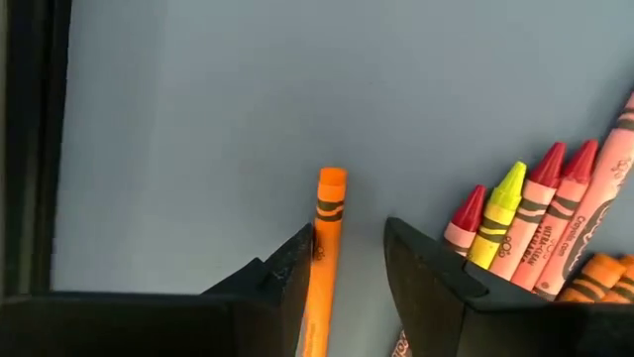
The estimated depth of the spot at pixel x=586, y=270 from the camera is 10.2 cm.
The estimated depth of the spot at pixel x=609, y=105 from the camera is 9.3 cm.
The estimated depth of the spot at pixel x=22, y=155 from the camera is 9.7 cm.
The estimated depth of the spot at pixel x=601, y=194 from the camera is 9.3 cm.
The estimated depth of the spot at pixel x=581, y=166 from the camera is 9.3 cm.
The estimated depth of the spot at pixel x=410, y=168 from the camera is 10.1 cm.
